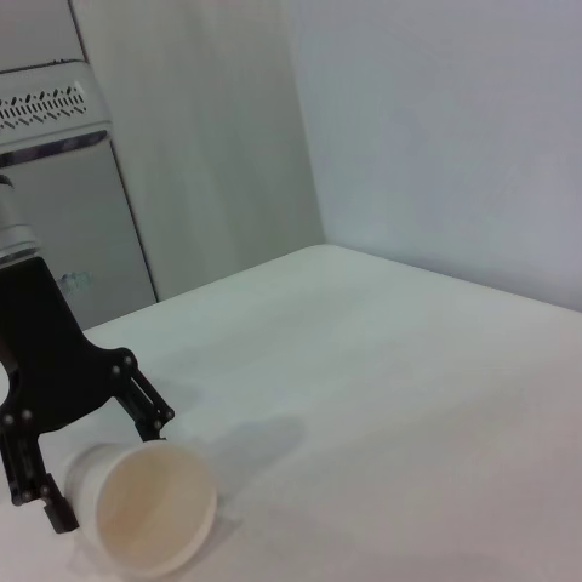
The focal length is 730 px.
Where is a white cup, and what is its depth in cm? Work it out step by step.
Position in the image: (138, 515)
Opposite edges: (83, 531), (209, 475)
Size in the image = √((209 − 83)² + (531 − 475)²) = 138 px
Actual size ≈ 7.8 cm
Depth = focal length × actual size / size in the image = 730 × 7.8 / 138 = 41.3 cm
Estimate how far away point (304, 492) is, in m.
0.461
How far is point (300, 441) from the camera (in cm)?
51.6
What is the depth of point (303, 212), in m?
1.369
